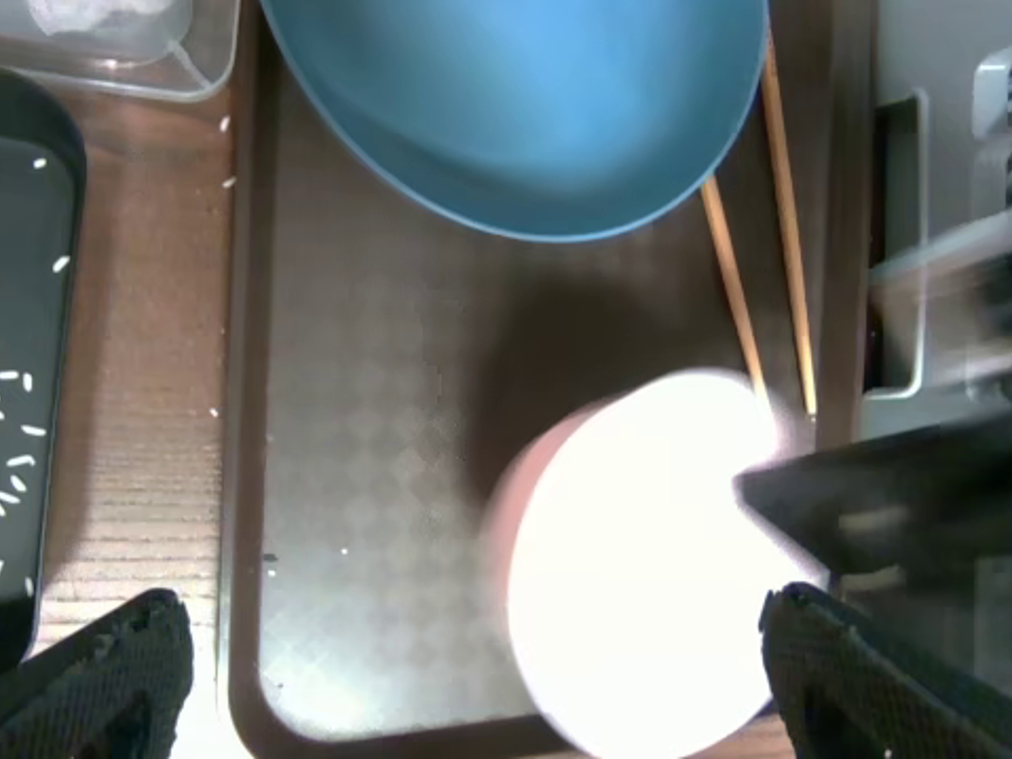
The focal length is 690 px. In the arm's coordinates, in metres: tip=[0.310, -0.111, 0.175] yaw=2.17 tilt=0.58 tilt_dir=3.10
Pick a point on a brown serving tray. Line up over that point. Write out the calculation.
Brown serving tray: at (432, 335)
Going straight down, the gripper lands at: (297, 464)
Error right in the image ≈ 0.052 m
Error up in the image ≈ 0.052 m
Image right, in the arm's axes = (cos(yaw), sin(yaw)) = (cos(2.17), sin(2.17)) = (-0.564, 0.826)
Image up, in the arm's axes = (-sin(yaw), cos(yaw)) = (-0.826, -0.564)
Move = error right × image right + error up × image up = 0.052 × (-0.564, 0.826) + 0.052 × (-0.826, -0.564) = (-0.072, 0.014) m
New position = tip + move = (0.310, -0.111) + (-0.072, 0.014) = (0.238, -0.097) m
Distance to move = √((-0.072)² + 0.014²) = 0.073 m
Already lined up (within 0.02 m)? 0.073 ≥ 0.02, so no
